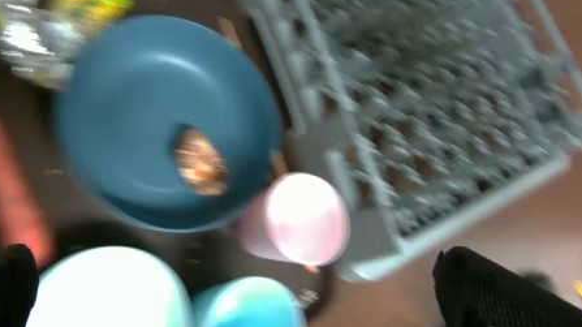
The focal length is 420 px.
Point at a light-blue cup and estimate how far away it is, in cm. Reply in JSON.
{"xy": [250, 321], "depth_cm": 33.7}
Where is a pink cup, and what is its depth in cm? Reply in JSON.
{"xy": [293, 227], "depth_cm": 35.1}
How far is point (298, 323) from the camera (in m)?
0.33
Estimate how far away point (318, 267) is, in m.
0.44
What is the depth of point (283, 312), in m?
0.33
